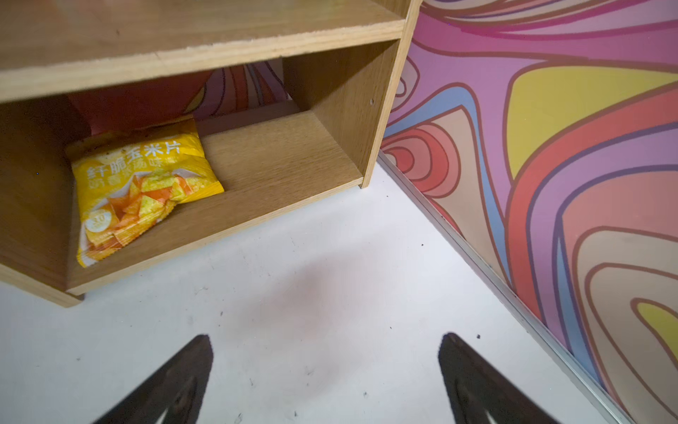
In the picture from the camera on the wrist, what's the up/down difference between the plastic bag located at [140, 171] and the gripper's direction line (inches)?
up 0.6
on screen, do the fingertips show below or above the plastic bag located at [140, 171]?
below
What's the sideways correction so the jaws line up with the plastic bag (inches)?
left 7.2
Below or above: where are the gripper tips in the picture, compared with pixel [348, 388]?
above
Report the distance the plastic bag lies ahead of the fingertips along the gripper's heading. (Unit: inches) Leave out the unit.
6.7
